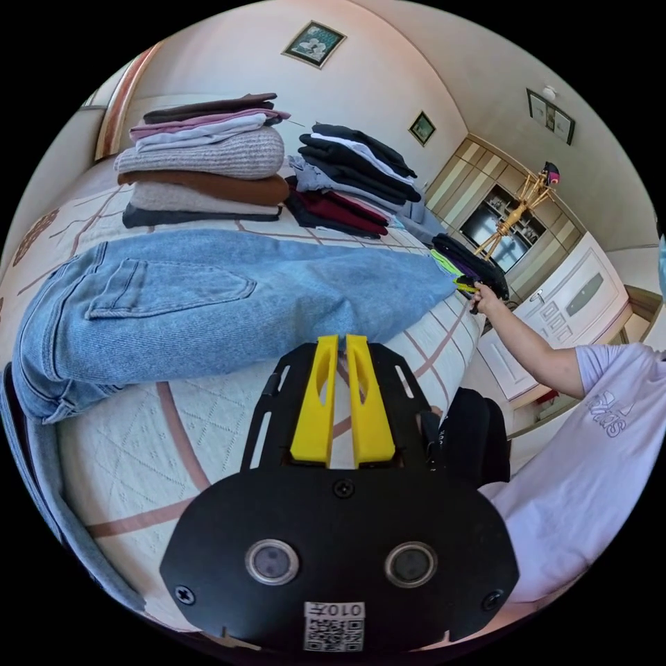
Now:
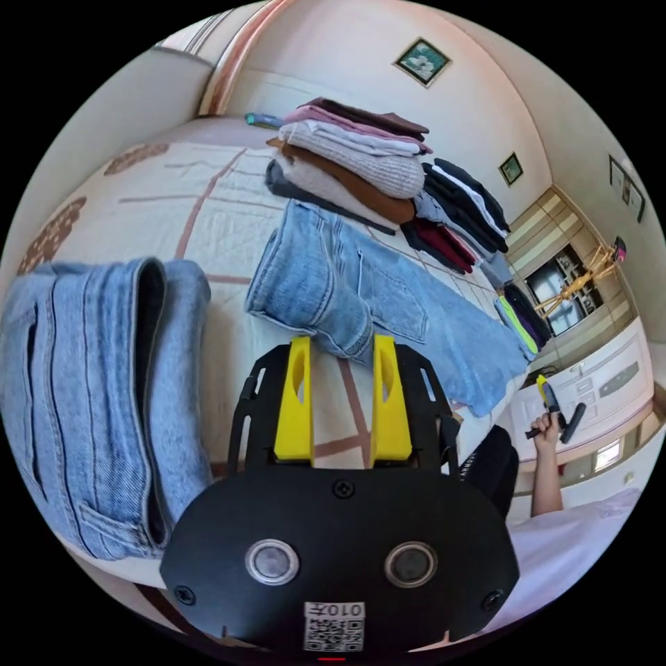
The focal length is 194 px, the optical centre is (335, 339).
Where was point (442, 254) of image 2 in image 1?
[344, 223]
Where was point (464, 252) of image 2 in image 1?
[368, 214]
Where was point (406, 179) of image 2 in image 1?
[257, 153]
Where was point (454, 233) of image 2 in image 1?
[347, 196]
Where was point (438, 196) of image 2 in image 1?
[317, 162]
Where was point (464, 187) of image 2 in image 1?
[341, 141]
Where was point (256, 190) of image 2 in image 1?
[112, 231]
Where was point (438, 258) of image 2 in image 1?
[341, 229]
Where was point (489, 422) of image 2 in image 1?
[443, 397]
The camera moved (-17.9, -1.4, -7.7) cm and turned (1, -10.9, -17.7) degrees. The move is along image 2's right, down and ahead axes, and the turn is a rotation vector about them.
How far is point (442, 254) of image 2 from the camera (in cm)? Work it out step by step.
Match in image 1: (344, 223)
Lens distortion: too large to triangulate
Estimated depth ≈ 73.3 cm
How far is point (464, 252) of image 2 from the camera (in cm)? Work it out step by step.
Match in image 1: (368, 214)
Lens distortion: too large to triangulate
Estimated depth ≈ 71.8 cm
